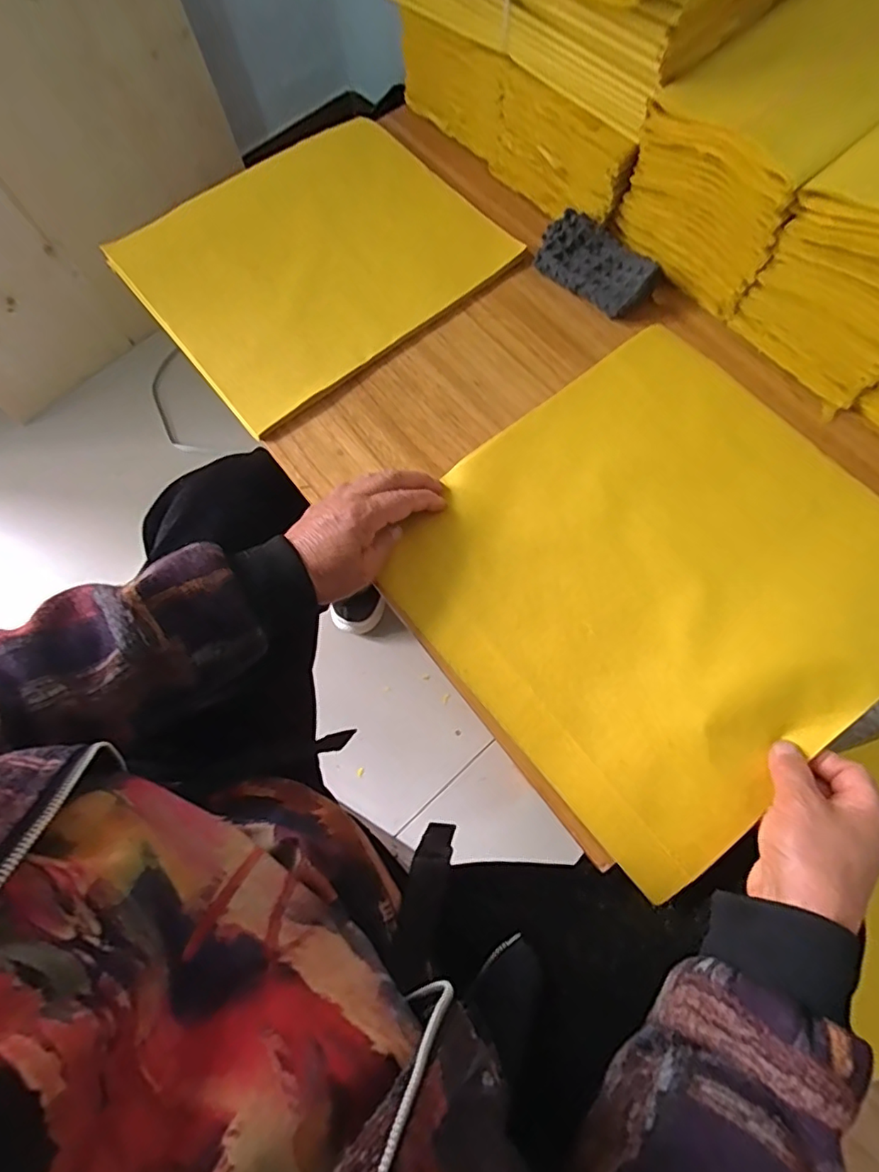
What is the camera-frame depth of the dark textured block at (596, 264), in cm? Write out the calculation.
Edge pixels: (544, 232), (647, 299)
Actual size across the view ≈ 11.0 cm
Size in the image = √((647 − 544)² + (299 − 232)²) = 123 px
Focal length ≈ 570 px
Depth = focal length × actual size ÷ size in the image = 570 × 11.0 ÷ 123 = 51.0 cm
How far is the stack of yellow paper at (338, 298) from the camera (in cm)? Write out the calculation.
Edge pixels: (174, 343), (432, 171)
Actual size across the view ≈ 30.0 cm
Size in the image = √((432 − 174)² + (343 − 171)²) = 310 px
Depth = focal length × actual size ÷ size in the image = 570 × 30.0 ÷ 310 = 55.2 cm
